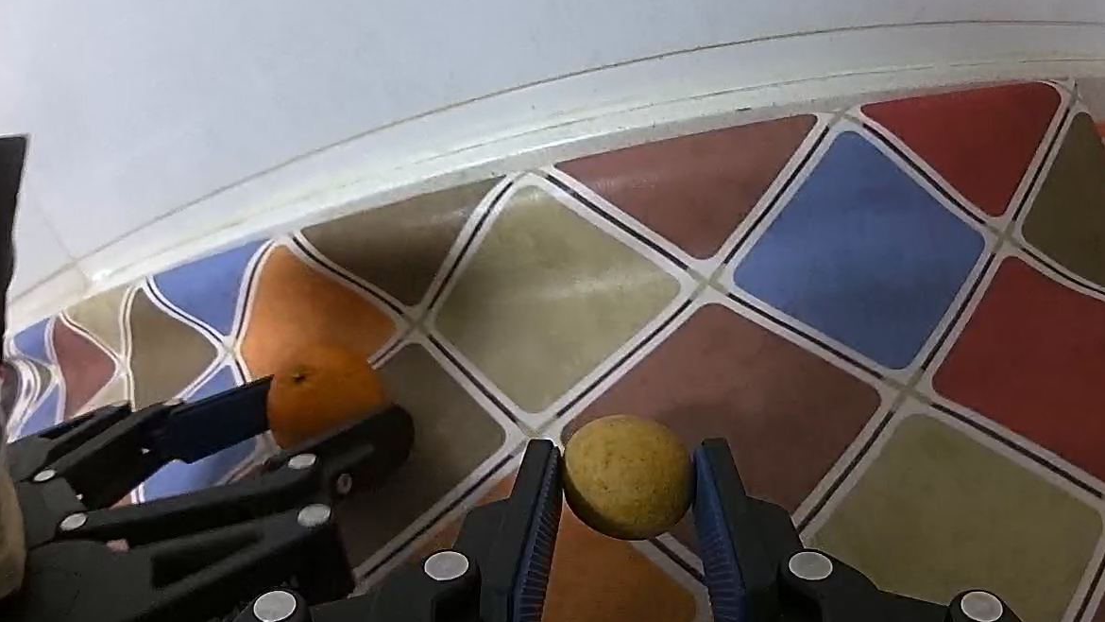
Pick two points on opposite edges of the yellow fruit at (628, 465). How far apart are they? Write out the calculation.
True span ≈ 2.6 cm
Edges: (628, 414), (628, 541)
Span in pixels = 541 − 414 = 127 px
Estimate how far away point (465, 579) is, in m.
0.074
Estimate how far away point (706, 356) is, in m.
0.177
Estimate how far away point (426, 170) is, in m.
0.209
